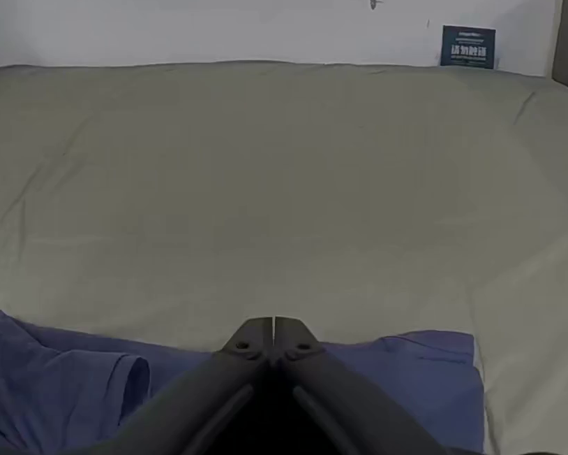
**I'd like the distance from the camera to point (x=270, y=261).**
approximately 44.1 cm

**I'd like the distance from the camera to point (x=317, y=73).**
approximately 99.4 cm

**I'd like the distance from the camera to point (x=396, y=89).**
approximately 88.2 cm

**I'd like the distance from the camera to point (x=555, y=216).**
approximately 46.7 cm

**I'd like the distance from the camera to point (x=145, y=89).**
approximately 91.9 cm

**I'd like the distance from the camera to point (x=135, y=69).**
approximately 108.5 cm

